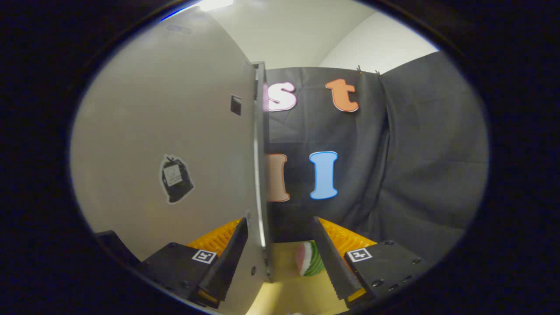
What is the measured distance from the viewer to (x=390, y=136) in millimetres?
707

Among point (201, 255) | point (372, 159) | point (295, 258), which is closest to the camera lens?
point (201, 255)

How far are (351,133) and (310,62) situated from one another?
155.2 cm

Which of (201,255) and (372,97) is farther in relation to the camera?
(372,97)

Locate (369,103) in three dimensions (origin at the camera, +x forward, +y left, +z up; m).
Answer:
(0.716, -0.537, 0.430)

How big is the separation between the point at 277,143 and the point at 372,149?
0.559 m

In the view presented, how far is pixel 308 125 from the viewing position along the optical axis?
0.768m

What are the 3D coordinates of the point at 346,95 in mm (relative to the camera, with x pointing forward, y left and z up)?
(733, -384, 479)

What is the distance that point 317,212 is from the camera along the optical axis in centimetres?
79.2

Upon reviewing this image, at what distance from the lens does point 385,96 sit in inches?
27.18

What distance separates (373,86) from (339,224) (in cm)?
109.9

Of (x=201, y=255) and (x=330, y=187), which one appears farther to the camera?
(x=330, y=187)

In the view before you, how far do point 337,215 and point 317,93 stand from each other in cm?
85.8

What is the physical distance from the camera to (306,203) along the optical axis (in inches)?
30.99

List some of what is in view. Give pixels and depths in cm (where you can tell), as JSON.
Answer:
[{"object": "pale yellow wooden floor panel", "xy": [288, 293]}, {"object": "watermelon slice", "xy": [309, 259], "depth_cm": 47.5}, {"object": "little dark square fitting", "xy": [236, 105]}, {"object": "tied bag", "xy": [176, 179]}]

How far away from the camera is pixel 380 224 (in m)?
0.722

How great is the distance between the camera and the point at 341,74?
0.730 m

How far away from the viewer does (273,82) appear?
0.781 metres
